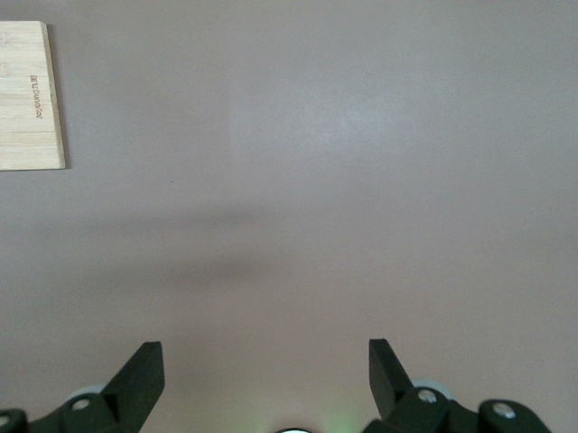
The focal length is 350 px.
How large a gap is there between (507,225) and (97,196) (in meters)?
0.760

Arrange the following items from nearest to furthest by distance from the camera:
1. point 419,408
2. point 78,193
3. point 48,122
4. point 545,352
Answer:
point 419,408
point 48,122
point 78,193
point 545,352

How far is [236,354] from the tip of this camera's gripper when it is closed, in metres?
0.573

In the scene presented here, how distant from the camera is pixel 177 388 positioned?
2.288ft

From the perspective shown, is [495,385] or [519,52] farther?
[495,385]

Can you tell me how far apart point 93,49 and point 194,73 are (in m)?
0.175

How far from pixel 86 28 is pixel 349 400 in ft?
2.766

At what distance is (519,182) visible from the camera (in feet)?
2.104

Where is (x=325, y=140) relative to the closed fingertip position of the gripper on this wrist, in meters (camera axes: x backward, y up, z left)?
(-0.459, 0.198, -0.072)

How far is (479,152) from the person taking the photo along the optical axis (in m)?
0.631

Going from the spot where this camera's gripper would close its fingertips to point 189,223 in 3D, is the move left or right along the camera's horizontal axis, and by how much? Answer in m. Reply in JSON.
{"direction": "left", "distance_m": 0.177}

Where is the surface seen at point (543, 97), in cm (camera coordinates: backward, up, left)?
(-61.7, 21.4, -44.9)

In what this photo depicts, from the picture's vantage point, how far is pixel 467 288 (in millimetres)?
673

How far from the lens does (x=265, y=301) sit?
0.670 meters

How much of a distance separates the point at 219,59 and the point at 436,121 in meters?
0.395

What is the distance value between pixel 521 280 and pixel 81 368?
88.1cm

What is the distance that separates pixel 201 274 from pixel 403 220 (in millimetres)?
391

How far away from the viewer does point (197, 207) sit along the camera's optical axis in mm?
638

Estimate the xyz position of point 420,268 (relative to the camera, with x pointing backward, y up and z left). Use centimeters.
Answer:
(-66.5, -9.6, -24.6)

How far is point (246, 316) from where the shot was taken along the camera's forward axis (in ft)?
2.212

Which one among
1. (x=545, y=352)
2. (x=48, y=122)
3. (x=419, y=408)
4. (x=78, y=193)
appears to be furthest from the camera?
(x=545, y=352)

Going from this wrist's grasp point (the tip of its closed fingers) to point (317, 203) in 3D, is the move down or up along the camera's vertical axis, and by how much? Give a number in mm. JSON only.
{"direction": "up", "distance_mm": 86}

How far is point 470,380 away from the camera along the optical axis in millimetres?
706

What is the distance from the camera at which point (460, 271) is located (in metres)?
0.667

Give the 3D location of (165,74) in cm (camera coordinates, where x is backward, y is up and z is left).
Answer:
(-60.0, 24.8, 21.7)
